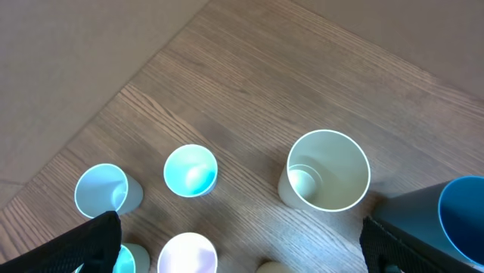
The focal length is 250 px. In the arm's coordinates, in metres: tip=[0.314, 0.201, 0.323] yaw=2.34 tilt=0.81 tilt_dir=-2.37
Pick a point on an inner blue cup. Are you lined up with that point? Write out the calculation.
Inner blue cup: pixel (190, 171)
Spot straight below the gripper: (242, 226)
Offset right in the image ~ -0.089 m
Offset up in the image ~ 0.090 m
Image right, in the arm's axes = (cos(yaw), sin(yaw)) = (cos(2.34), sin(2.34)) = (-0.696, 0.718)
Image up, in the arm's axes = (-sin(yaw), cos(yaw)) = (-0.718, -0.696)
Move = offset right * image right + offset up * image up = -0.089 * (-0.696, 0.718) + 0.090 * (-0.718, -0.696) = (-0.003, -0.127) m
Target = tip + move = (0.314, 0.201) + (-0.003, -0.127) = (0.311, 0.074) m
Distance to move = sqrt((-0.003)**2 + (-0.127)**2) = 0.127 m
Lined up (within 0.02 m)? 0.127 >= 0.02, so no
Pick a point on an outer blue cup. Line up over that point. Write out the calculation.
Outer blue cup: pixel (437, 212)
Spot straight below the gripper: (242, 226)
Offset right in the image ~ 0.208 m
Offset up in the image ~ 0.015 m
Image right, in the arm's axes = (cos(yaw), sin(yaw)) = (cos(2.34), sin(2.34)) = (-0.696, 0.718)
Image up, in the arm's axes = (-sin(yaw), cos(yaw)) = (-0.718, -0.696)
Move = offset right * image right + offset up * image up = 0.208 * (-0.696, 0.718) + 0.015 * (-0.718, -0.696) = (-0.156, 0.139) m
Target = tip + move = (0.314, 0.201) + (-0.156, 0.139) = (0.158, 0.340) m
Distance to move = sqrt((-0.156)**2 + 0.139**2) = 0.209 m
Lined up already (within 0.02 m)? 0.209 >= 0.02, so no
